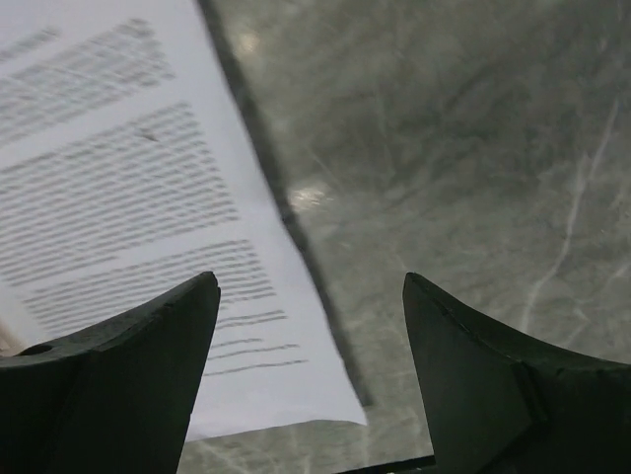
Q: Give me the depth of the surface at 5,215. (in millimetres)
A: 210 mm
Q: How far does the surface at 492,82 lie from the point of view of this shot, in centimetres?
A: 15.3 cm
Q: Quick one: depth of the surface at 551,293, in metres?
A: 0.196 m
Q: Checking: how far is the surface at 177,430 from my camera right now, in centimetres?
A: 11.0 cm
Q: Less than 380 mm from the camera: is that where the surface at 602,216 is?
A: Yes
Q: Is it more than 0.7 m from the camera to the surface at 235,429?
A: No
